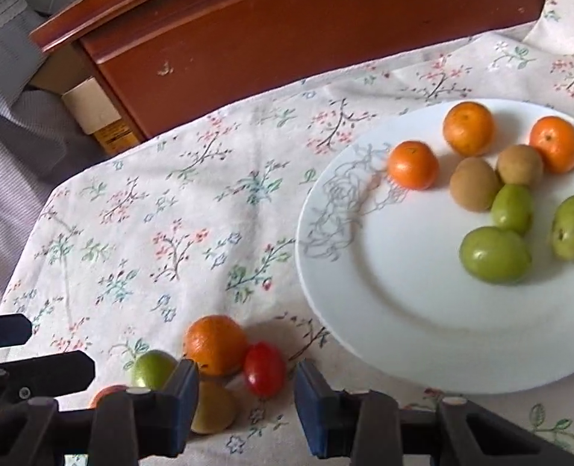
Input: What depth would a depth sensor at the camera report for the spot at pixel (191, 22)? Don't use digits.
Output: thirty-four centimetres
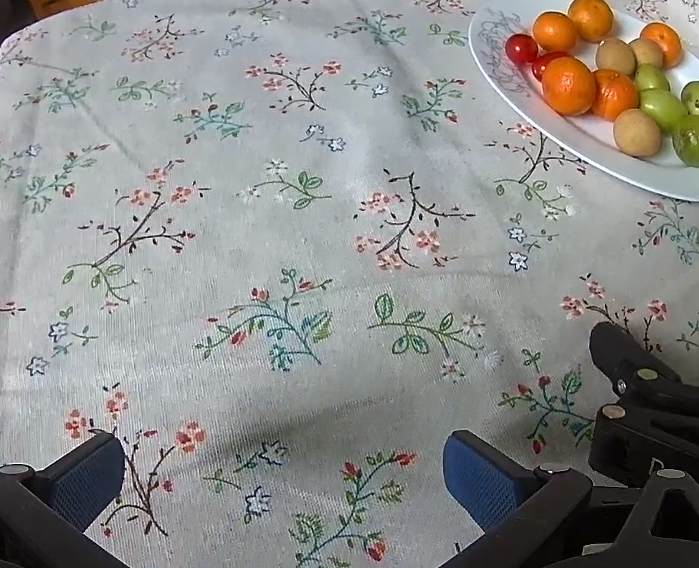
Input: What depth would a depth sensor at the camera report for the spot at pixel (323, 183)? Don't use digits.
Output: twenty-five centimetres
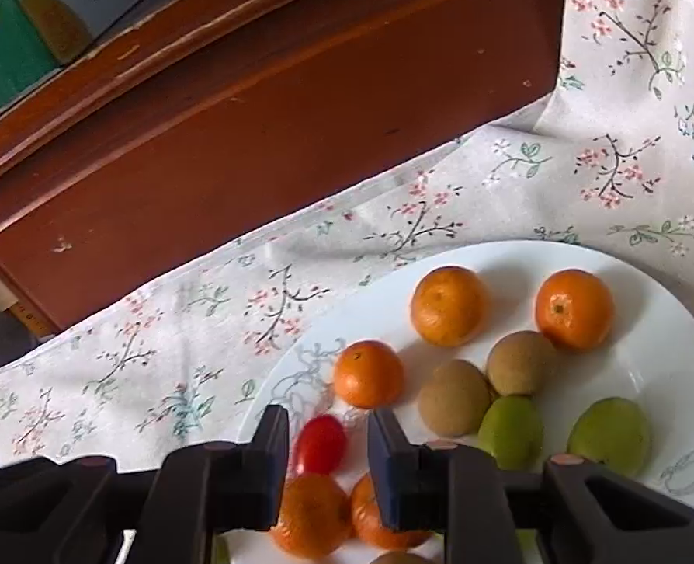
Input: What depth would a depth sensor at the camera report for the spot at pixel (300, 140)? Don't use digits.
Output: thirty-three centimetres
